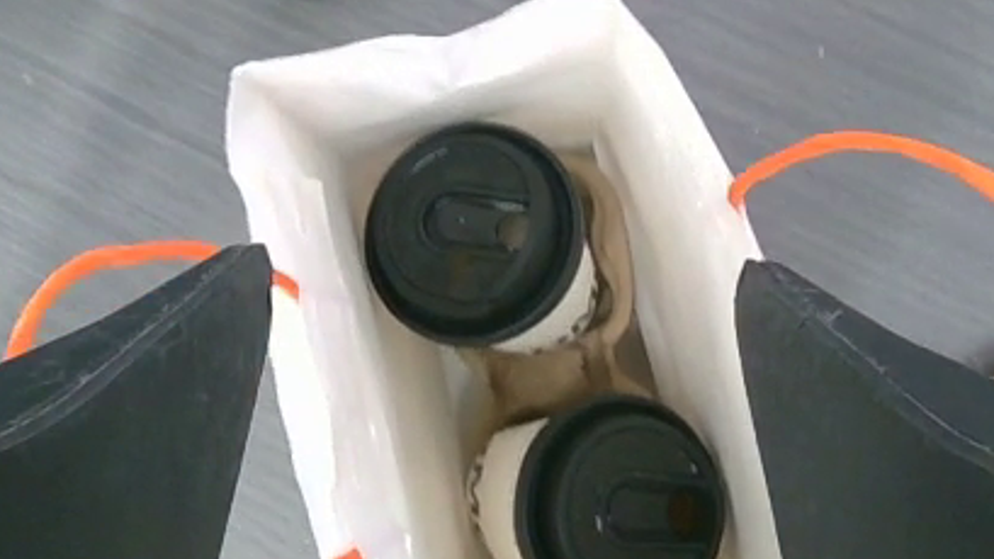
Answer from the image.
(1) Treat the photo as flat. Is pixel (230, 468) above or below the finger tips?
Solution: Below
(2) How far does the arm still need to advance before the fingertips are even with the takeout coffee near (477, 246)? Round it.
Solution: About 13 centimetres
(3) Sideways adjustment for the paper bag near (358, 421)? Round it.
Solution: Left: 4 centimetres
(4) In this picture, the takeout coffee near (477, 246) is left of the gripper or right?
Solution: Left
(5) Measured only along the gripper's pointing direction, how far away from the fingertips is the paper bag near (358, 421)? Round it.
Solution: About 4 centimetres
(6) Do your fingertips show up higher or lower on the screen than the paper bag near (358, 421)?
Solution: Higher
